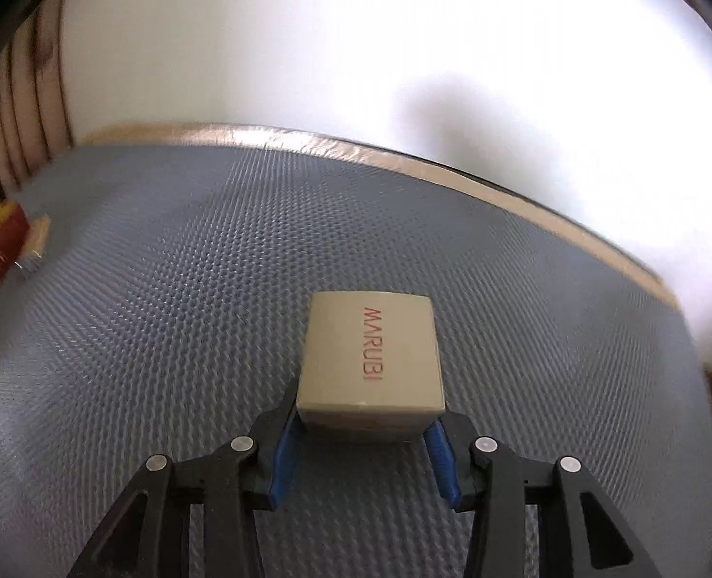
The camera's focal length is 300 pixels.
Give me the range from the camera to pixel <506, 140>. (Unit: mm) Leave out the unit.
274
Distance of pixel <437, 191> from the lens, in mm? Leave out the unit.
261
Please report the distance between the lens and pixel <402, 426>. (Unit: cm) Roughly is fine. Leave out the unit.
9
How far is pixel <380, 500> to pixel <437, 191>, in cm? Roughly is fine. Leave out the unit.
25
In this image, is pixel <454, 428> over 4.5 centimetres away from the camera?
Yes.
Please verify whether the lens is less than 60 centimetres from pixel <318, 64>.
Yes.
